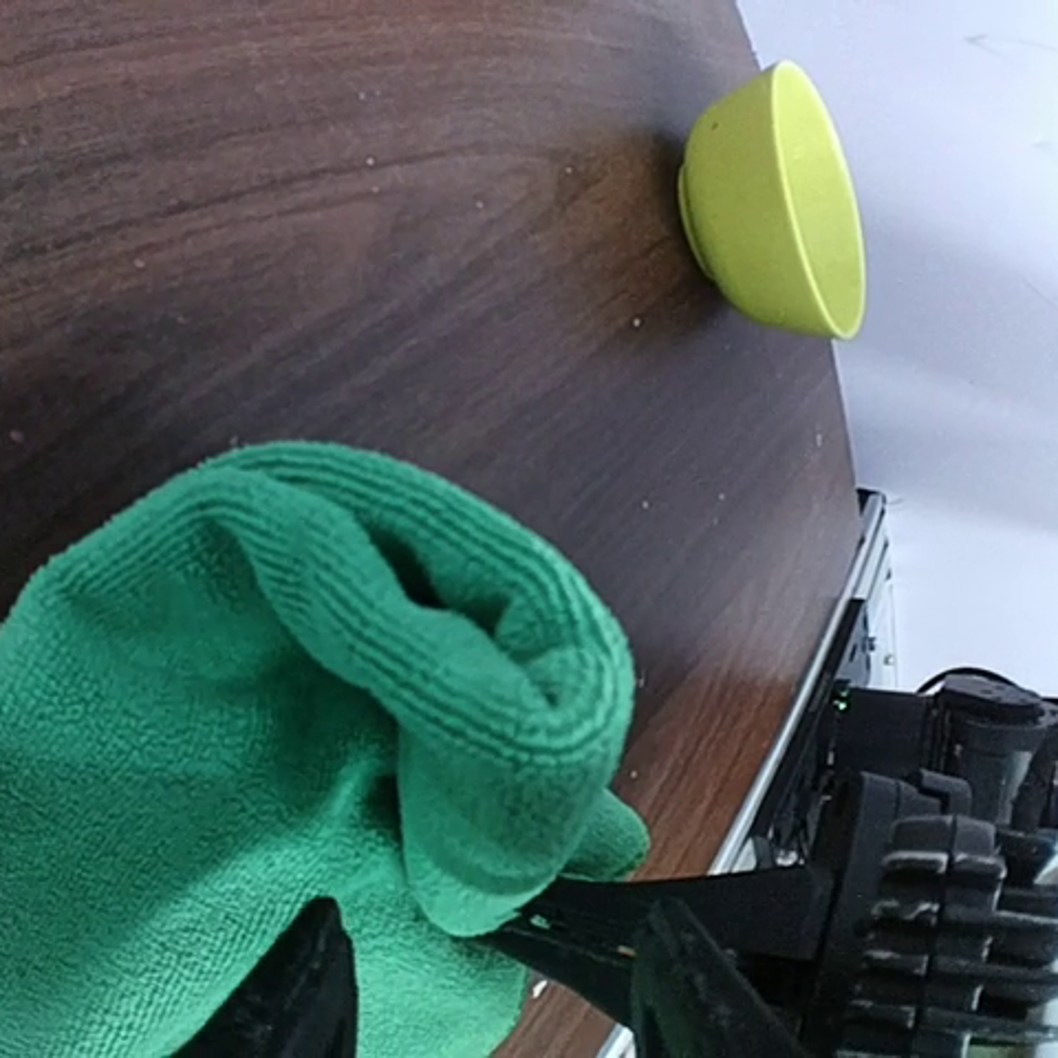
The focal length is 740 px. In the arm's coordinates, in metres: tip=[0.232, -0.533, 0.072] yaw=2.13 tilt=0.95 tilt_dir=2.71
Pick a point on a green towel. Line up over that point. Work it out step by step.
Green towel: pixel (76, 805)
Spot straight below the gripper: (320, 860)
Offset right in the image ~ -0.042 m
Offset up in the image ~ 0.017 m
Image right, in the arm's axes = (cos(yaw), sin(yaw)) = (cos(2.13), sin(2.13)) = (-0.531, 0.848)
Image up, in the arm's axes = (-sin(yaw), cos(yaw)) = (-0.848, -0.531)
Move = offset right * image right + offset up * image up = -0.042 * (-0.531, 0.848) + 0.017 * (-0.848, -0.531) = (0.008, -0.045) m
Target = tip + move = (0.232, -0.533) + (0.008, -0.045) = (0.240, -0.578) m
Length of the move = sqrt(0.008**2 + (-0.045)**2) = 0.046 m
Already lined up (within 0.02 m)? 0.046 >= 0.02, so no
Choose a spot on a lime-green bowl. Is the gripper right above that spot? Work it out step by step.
Lime-green bowl: pixel (770, 219)
Spot straight below the gripper: (320, 860)
Offset right in the image ~ 0.149 m
Offset up in the image ~ 0.167 m
Image right, in the arm's axes = (cos(yaw), sin(yaw)) = (cos(2.13), sin(2.13)) = (-0.531, 0.848)
Image up, in the arm's axes = (-sin(yaw), cos(yaw)) = (-0.848, -0.531)
Move = offset right * image right + offset up * image up = 0.149 * (-0.531, 0.848) + 0.167 * (-0.848, -0.531) = (-0.221, 0.038) m
Target = tip + move = (0.232, -0.533) + (-0.221, 0.038) = (0.011, -0.495) m
Length of the move = sqrt((-0.221)**2 + 0.038**2) = 0.224 m
Lined up (within 0.02 m)? 0.224 >= 0.02, so no
